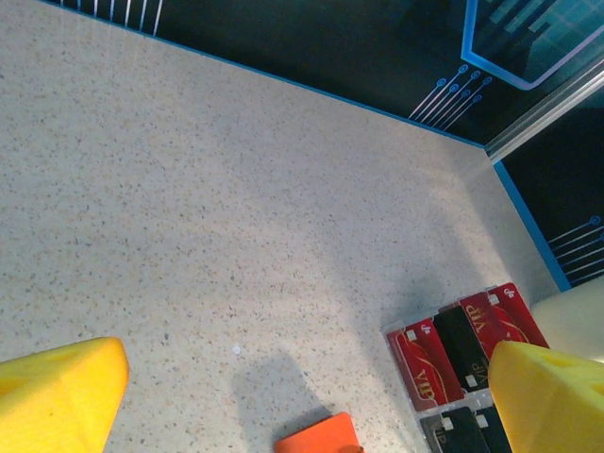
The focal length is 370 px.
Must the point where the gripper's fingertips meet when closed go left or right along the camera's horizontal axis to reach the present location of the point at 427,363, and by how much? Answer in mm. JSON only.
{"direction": "right", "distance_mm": 135}

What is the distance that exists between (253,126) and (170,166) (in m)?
0.146

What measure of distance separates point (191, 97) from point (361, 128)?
299mm

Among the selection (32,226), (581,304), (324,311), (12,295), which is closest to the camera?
(12,295)

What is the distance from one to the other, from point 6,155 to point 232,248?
0.219 metres

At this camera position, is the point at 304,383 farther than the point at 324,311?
No

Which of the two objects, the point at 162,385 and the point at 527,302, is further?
the point at 527,302

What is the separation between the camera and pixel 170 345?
0.309 m

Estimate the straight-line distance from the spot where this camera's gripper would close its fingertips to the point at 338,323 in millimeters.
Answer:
322

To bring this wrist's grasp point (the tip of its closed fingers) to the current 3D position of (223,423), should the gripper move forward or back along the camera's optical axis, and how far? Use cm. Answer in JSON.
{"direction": "forward", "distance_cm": 20.5}

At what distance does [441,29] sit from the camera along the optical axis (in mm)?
609

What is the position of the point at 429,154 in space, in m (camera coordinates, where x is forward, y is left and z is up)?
(0.713, -0.249, 0.139)

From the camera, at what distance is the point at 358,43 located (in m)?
0.602

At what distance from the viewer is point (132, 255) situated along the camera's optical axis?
1.092ft

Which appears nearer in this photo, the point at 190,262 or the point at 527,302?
the point at 190,262

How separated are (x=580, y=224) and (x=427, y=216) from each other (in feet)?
1.278

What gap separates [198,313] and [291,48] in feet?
1.479

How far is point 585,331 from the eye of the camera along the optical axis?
0.535 meters

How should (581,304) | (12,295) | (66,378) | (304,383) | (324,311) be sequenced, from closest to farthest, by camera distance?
(66,378) → (12,295) → (304,383) → (324,311) → (581,304)

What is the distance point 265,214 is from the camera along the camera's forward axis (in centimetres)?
43.4

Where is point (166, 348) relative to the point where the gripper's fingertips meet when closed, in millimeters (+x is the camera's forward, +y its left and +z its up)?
(214, 115, -69)

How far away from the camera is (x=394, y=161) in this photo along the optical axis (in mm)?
634

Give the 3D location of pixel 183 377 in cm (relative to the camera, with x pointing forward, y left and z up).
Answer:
(30.1, 9.8, -12.5)

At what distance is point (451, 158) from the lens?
751mm

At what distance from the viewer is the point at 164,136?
16.60 inches

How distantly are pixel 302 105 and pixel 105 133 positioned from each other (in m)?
0.307

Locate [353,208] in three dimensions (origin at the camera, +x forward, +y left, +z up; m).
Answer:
(0.519, -0.072, 0.025)
